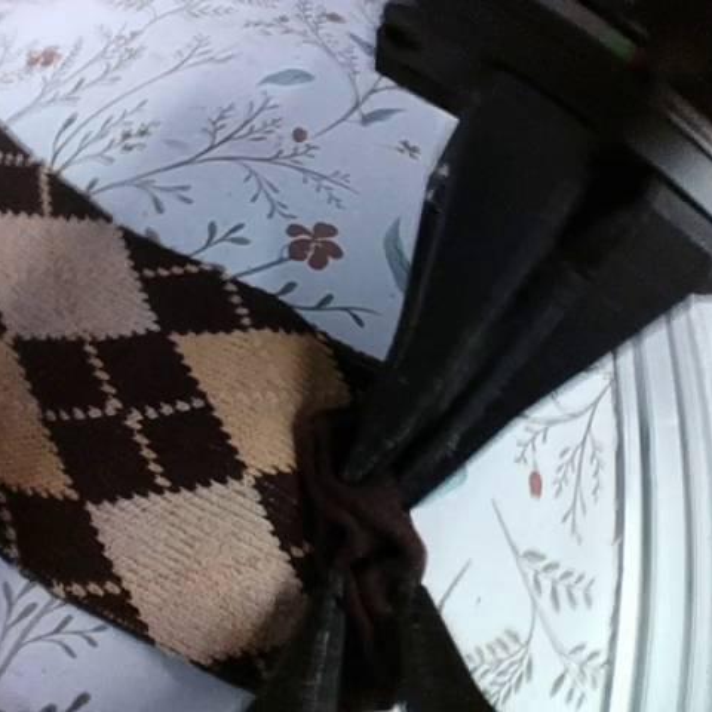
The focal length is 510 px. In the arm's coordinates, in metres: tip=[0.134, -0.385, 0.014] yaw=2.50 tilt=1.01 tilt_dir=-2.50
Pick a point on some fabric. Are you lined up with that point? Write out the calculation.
Fabric: at (85, 411)
Where the gripper would land, going straight down: (371, 604)
Offset right in the image: about -0.061 m
Offset up in the image: about 0.032 m
Image right, in the arm's axes = (cos(yaw), sin(yaw)) = (cos(2.50), sin(2.50)) = (-0.801, 0.598)
Image up, in the arm's axes = (-sin(yaw), cos(yaw)) = (-0.598, -0.801)
Move = offset right * image right + offset up * image up = -0.061 * (-0.801, 0.598) + 0.032 * (-0.598, -0.801) = (0.030, -0.062) m
Target = tip + move = (0.134, -0.385) + (0.030, -0.062) = (0.164, -0.447) m
Length of the move = sqrt(0.030^2 + (-0.062)^2) = 0.069 m
Lined up (within 0.02 m)? 0.069 >= 0.02, so no
